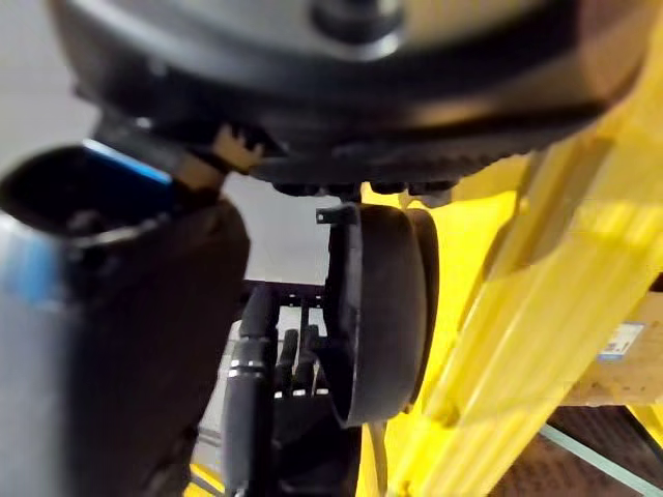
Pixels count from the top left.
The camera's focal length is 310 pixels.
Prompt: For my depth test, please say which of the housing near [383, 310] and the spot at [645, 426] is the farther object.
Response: Looks like the spot at [645, 426].

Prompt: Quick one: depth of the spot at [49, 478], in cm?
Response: 5.0cm.

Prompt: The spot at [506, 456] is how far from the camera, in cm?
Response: Maybe 14.6cm.

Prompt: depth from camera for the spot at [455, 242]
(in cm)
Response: 13.5cm or so.

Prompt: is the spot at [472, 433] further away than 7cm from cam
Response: yes

